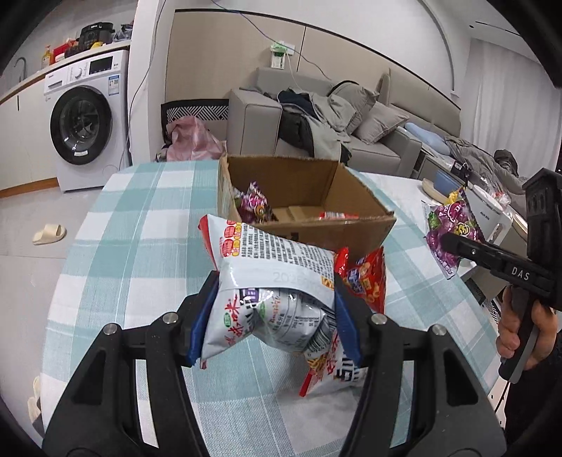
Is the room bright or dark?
Bright
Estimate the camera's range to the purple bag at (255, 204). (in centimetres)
33.5
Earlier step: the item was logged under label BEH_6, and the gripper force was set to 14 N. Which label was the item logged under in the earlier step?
The item was logged under label BEH_6.
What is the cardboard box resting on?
the table with the checked cloth
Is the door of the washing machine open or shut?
The washing machine's door is shut.
